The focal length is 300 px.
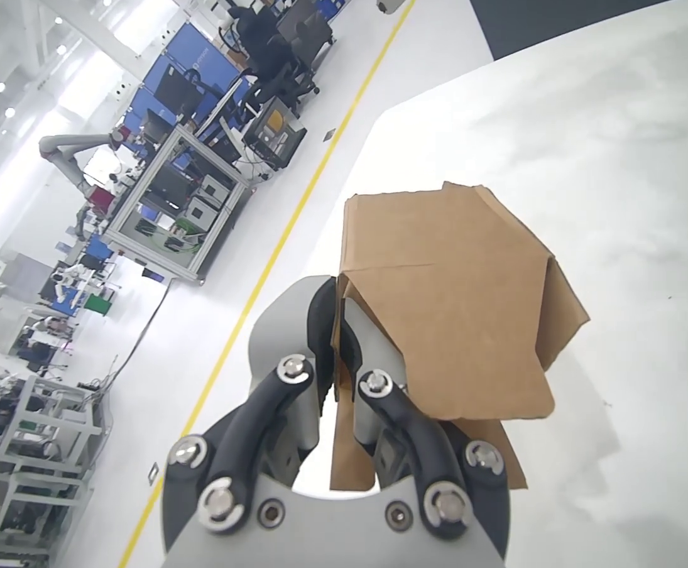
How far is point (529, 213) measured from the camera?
0.336 metres

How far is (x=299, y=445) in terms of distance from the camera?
88mm

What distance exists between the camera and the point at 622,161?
292mm

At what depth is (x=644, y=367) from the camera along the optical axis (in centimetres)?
20.9

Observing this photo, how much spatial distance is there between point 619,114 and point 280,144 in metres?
2.981

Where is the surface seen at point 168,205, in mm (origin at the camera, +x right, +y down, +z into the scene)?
(-1887, -849, 3172)

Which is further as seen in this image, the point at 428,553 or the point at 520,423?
the point at 520,423

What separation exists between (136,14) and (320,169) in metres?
6.502

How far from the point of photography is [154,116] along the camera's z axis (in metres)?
3.149

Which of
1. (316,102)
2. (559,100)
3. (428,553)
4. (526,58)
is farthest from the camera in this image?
(316,102)

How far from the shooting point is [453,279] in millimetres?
111

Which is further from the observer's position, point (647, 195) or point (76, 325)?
point (76, 325)

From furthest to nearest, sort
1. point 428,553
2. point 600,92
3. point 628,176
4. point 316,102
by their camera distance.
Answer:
point 316,102 > point 600,92 > point 628,176 > point 428,553

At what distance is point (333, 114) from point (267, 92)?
119.4 cm

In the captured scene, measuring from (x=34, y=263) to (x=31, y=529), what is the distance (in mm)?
5318

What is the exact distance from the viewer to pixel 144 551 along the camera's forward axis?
1580 millimetres

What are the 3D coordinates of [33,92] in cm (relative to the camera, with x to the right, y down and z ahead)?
(-569.0, -356.2, 501.4)

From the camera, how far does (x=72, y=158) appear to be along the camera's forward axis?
2.631 meters

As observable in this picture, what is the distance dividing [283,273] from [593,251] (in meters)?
1.849

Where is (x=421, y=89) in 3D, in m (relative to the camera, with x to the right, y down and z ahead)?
(0.498, -1.244, 1.974)

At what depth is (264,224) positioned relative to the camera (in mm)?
2586

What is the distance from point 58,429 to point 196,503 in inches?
161.72
